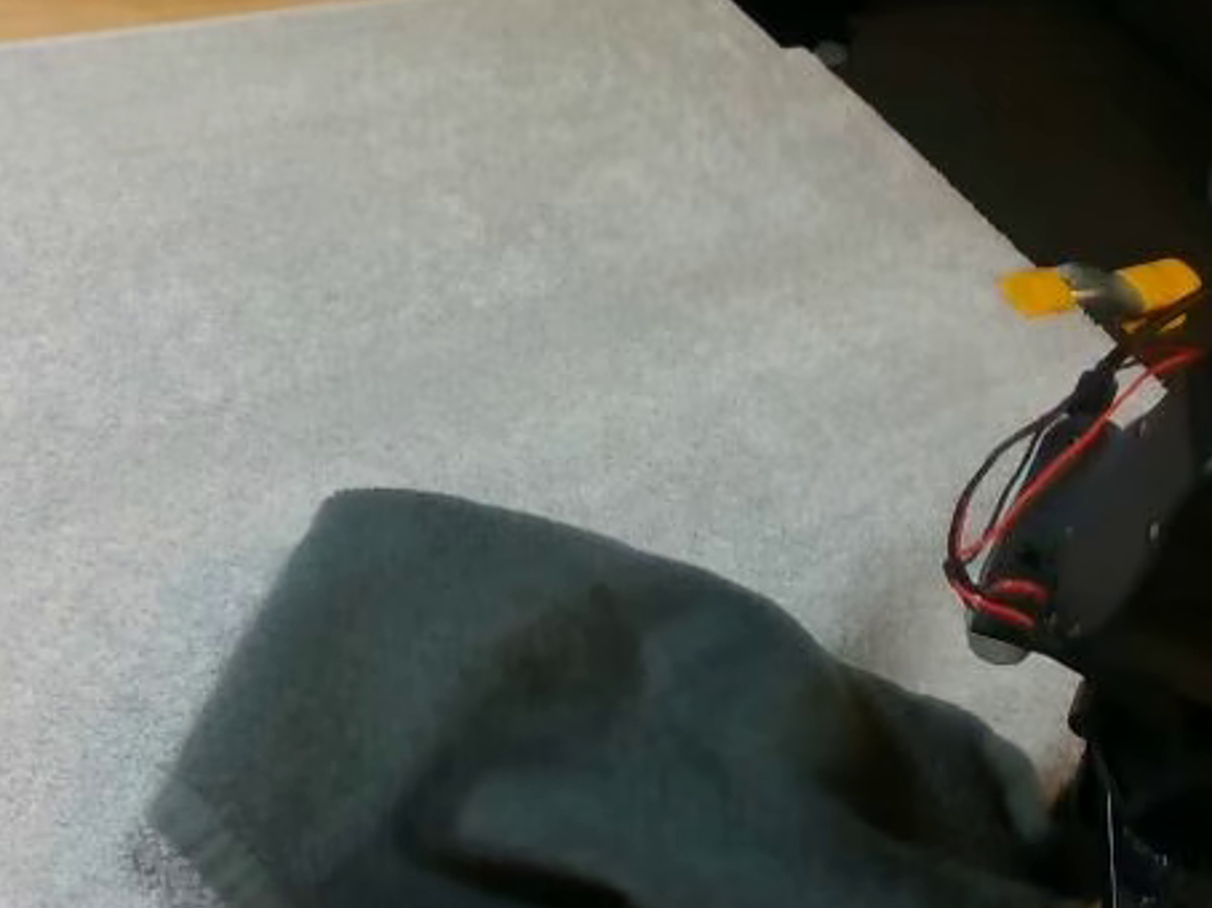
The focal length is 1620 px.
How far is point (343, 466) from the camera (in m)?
0.571
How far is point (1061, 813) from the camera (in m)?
0.555
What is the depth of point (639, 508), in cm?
60.3
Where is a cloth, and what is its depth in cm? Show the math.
Pixel: (511, 762)
Opposite edges: (215, 698), (1048, 890)
Size in the image = √((1048 - 215)² + (890 - 698)²) = 855 px
True size ≈ 26.9 cm
Depth = focal length · true size / size in the image = 1620 · 26.9 / 855 = 51.0 cm
